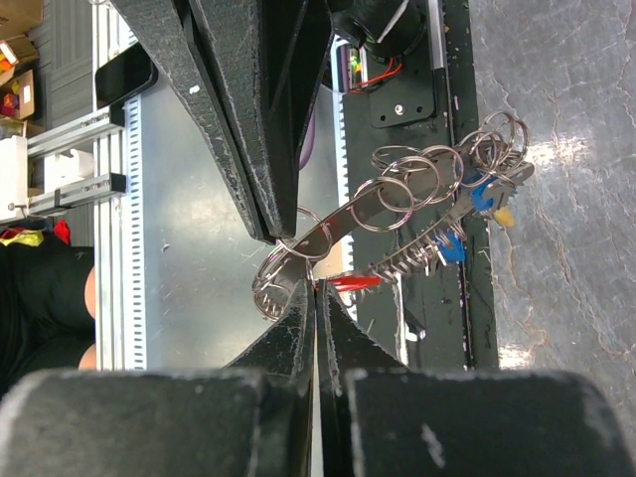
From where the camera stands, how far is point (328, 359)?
0.272 feet

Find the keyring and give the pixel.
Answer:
[381,230]

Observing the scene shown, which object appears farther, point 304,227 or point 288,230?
point 304,227

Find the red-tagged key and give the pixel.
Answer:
(354, 283)

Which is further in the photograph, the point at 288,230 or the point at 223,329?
the point at 223,329

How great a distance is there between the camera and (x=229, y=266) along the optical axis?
56.7 centimetres

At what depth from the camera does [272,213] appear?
0.421 feet

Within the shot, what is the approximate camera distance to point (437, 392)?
1.30 inches

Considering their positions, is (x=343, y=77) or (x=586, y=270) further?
(x=343, y=77)

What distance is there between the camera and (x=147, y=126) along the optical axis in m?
0.66

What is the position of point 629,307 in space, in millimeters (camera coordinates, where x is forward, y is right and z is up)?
(349, 258, -57)

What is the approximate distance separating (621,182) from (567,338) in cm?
14.1

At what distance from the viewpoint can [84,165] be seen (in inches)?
28.83

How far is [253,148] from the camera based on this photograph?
0.12 meters

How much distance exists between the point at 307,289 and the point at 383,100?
0.37 meters

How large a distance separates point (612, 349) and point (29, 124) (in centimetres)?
275.1

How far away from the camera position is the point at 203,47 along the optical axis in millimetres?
108

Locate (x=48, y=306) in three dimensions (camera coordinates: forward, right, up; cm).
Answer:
(84.9, -53.5, -13.5)

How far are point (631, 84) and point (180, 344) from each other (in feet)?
1.95
